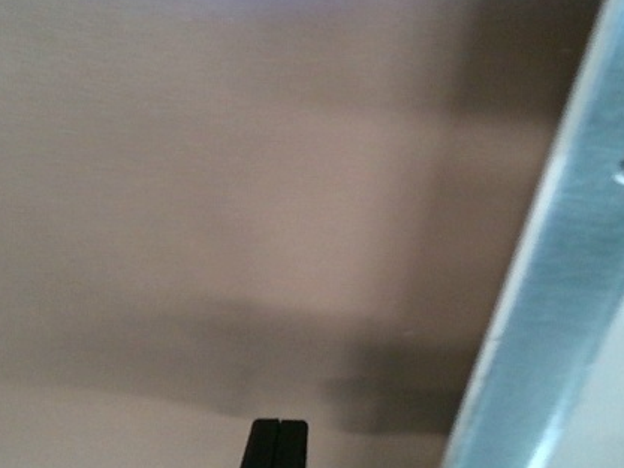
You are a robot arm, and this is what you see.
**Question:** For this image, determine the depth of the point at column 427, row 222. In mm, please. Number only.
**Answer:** 147

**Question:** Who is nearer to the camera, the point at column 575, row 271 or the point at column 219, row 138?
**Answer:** point at column 575, row 271

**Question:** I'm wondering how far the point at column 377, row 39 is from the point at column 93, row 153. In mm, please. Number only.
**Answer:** 77

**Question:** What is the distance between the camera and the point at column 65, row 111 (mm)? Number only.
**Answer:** 144

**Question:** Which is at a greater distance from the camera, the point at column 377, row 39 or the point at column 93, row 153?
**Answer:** point at column 93, row 153

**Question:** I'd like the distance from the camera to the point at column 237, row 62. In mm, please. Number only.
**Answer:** 134

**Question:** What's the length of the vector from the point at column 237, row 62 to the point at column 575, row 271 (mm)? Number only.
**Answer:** 86

